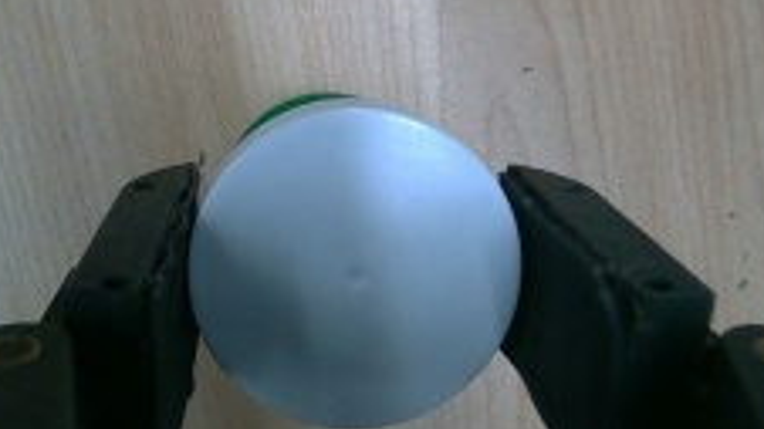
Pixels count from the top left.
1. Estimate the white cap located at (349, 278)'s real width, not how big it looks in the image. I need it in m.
0.04m
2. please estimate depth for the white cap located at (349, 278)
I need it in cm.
8cm
